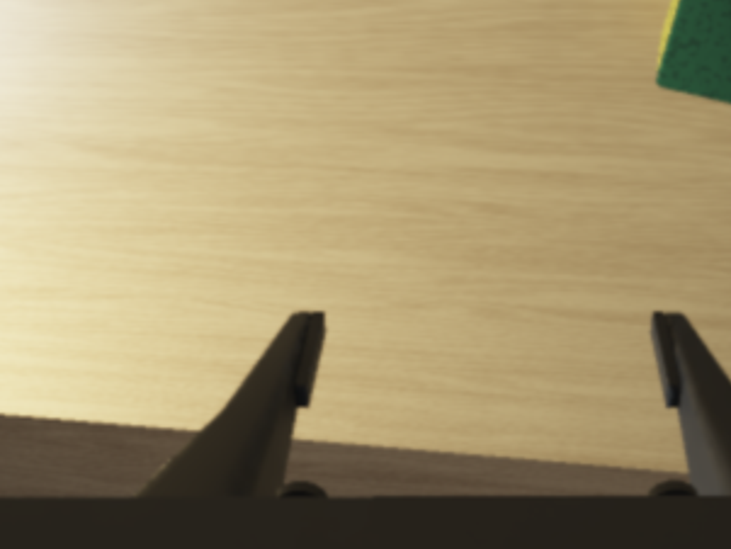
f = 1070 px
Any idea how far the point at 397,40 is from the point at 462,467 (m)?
approx. 1.443 m
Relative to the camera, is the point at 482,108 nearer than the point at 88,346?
yes
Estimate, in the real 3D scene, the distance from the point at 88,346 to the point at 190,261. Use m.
approx. 0.100 m
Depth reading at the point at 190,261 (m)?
approx. 0.536 m
